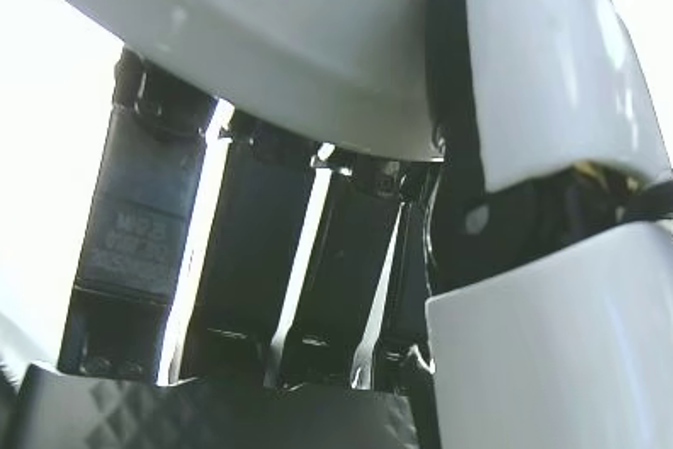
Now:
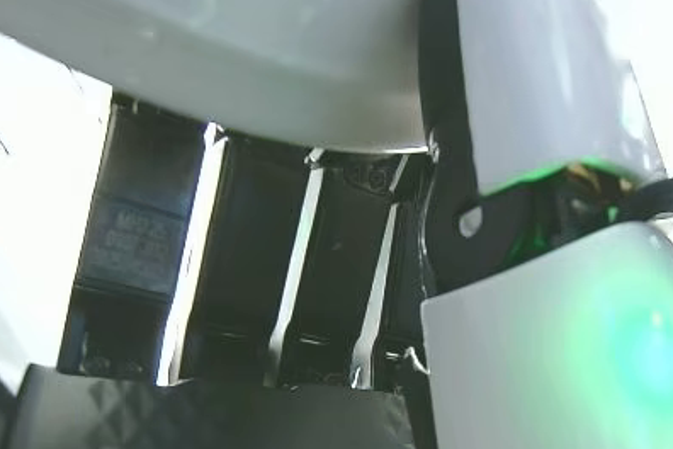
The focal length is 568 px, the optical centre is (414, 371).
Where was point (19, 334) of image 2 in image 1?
out of view
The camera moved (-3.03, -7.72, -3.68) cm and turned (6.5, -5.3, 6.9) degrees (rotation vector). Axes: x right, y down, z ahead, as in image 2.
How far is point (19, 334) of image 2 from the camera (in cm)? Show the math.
In image 1: out of view, so can't triangulate
Estimated depth ~ 42.4 cm
